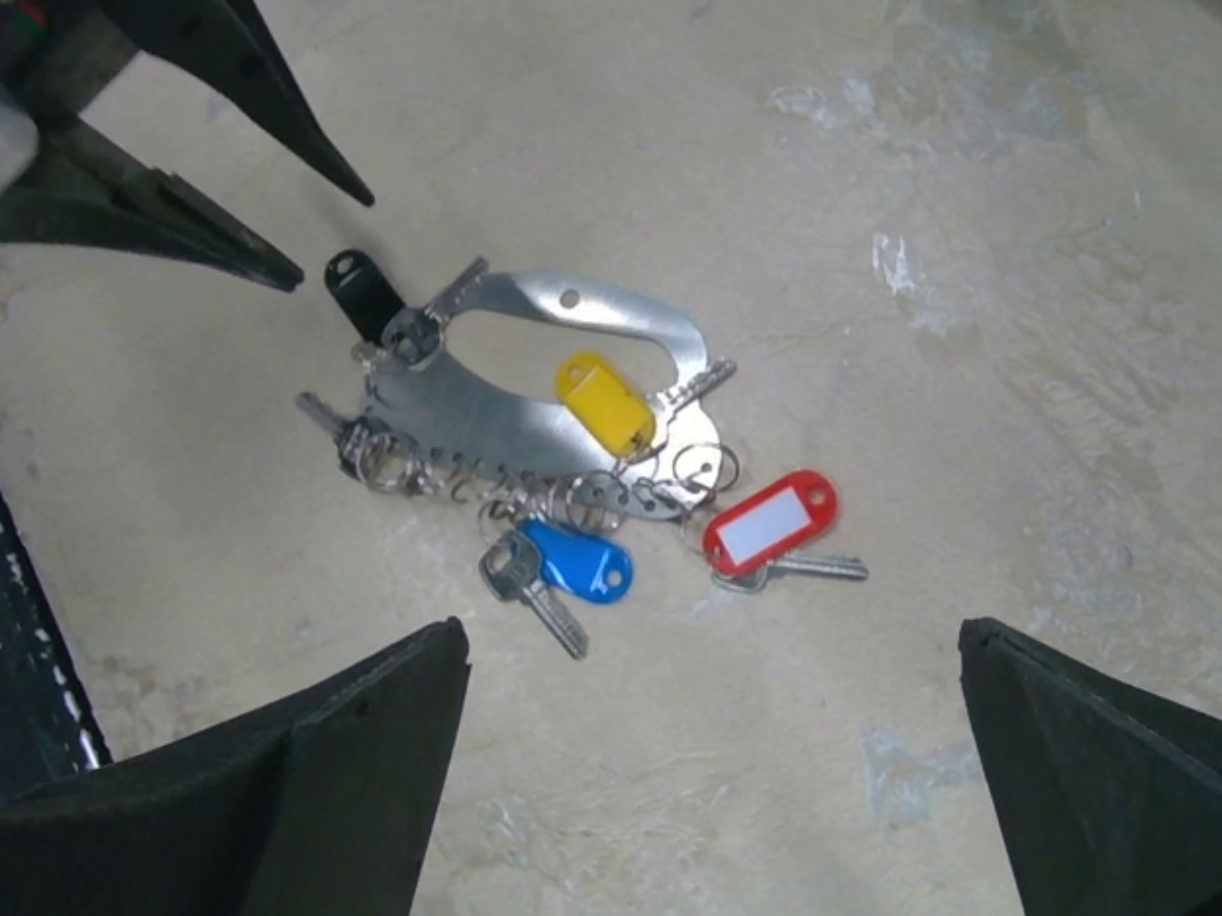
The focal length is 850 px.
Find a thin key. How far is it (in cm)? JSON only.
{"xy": [509, 569], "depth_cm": 31.0}
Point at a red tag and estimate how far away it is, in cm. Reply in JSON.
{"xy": [785, 512], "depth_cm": 28.8}
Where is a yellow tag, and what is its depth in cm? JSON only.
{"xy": [601, 399], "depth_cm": 31.2}
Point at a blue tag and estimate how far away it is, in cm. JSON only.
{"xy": [583, 561], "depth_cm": 30.0}
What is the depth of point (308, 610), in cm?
32.7
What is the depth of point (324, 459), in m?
0.34
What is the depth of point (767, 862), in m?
0.27
